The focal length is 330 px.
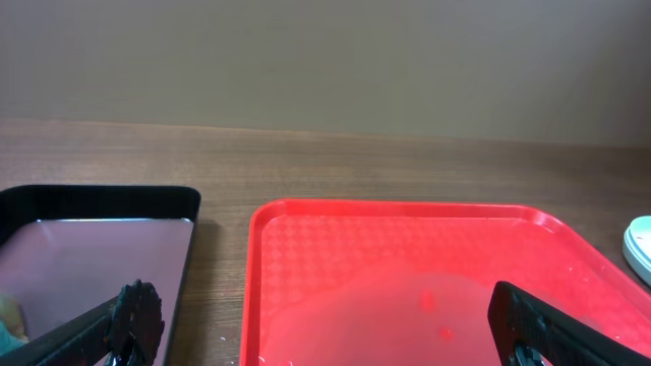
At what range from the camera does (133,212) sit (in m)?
0.354

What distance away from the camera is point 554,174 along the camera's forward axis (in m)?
0.606

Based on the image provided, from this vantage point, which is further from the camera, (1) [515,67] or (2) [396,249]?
(1) [515,67]

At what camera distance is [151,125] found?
1.852 feet

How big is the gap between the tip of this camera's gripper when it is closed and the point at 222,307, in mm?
218

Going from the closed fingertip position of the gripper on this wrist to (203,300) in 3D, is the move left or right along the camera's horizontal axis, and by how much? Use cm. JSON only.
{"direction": "left", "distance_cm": 10.5}

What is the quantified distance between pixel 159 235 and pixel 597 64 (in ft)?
2.682

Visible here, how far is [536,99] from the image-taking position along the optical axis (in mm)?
664

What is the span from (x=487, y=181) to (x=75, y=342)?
22.79 inches

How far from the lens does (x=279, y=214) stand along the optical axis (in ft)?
1.289

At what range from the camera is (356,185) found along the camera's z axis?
482 mm

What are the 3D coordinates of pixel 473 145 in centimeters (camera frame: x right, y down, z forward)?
(29.9, -7.7, 66.8)

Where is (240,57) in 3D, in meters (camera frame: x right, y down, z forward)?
(-0.140, -0.207, 0.540)

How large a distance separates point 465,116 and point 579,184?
234 millimetres

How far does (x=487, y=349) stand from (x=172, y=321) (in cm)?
26.0

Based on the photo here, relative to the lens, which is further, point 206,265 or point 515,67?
point 515,67

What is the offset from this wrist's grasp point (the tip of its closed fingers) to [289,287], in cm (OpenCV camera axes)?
(-3.3, 6.2, 21.0)

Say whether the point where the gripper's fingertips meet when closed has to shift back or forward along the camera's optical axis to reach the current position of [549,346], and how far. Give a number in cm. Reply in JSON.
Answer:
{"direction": "back", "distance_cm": 2.5}

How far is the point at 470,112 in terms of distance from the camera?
65.9cm

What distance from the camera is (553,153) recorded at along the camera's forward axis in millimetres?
695

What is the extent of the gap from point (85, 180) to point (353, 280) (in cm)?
35.4

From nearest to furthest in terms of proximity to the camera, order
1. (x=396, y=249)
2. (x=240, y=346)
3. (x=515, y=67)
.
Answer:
1. (x=240, y=346)
2. (x=396, y=249)
3. (x=515, y=67)

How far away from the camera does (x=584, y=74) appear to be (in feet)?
2.126

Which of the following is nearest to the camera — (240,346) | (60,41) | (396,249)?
(240,346)

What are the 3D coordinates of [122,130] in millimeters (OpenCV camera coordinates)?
(-334, -87, 537)

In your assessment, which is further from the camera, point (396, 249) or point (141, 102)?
point (141, 102)

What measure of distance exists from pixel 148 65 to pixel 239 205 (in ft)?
0.995
